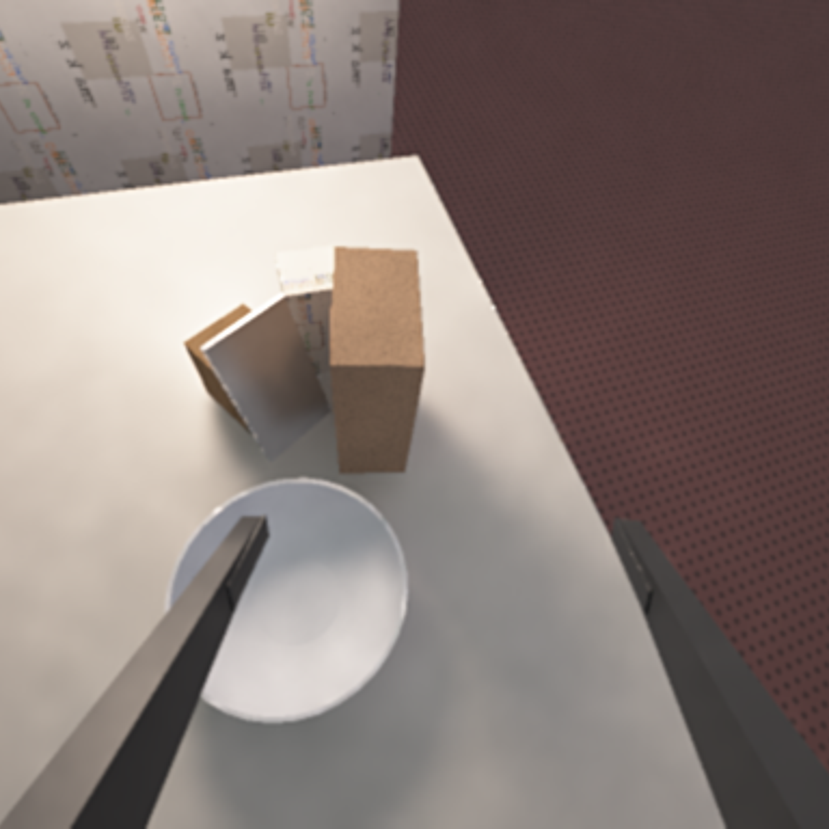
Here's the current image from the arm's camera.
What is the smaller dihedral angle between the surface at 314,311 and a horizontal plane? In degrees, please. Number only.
90

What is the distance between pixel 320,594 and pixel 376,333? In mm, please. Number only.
223

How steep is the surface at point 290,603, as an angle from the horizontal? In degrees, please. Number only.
0

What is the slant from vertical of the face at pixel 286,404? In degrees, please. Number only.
18

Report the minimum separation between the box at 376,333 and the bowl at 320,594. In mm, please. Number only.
30

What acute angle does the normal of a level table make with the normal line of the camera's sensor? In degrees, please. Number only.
29

